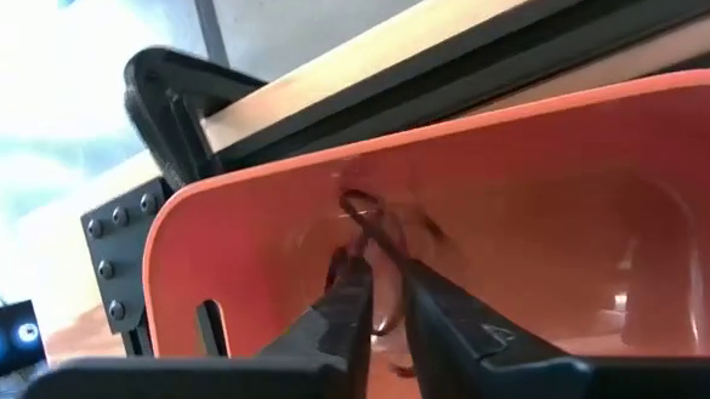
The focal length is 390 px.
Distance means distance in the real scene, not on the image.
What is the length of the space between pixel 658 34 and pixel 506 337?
100 mm

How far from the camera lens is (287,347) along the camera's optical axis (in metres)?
0.060

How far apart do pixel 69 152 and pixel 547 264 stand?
1762mm

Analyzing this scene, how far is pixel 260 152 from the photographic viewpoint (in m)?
0.157

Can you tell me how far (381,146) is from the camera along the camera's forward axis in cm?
8.6

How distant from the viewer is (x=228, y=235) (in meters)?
0.127

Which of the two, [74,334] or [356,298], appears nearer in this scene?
[356,298]

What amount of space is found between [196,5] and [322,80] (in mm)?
1243

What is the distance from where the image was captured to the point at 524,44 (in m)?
0.118

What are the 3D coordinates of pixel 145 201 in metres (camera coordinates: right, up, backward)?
(-0.091, -0.001, -0.168)

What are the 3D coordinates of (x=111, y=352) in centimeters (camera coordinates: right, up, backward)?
(-13.6, -8.5, -21.4)

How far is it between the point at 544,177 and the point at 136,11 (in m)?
1.522

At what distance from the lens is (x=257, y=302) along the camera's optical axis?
139mm

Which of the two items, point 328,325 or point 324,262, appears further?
point 324,262

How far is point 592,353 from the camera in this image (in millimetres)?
113

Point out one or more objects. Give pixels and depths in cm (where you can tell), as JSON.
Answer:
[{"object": "orange basket", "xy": [543, 192], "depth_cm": 11.4}, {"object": "dark rubber band", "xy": [367, 223]}]

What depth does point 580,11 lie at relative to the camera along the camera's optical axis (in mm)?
111

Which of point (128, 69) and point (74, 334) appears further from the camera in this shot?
point (74, 334)
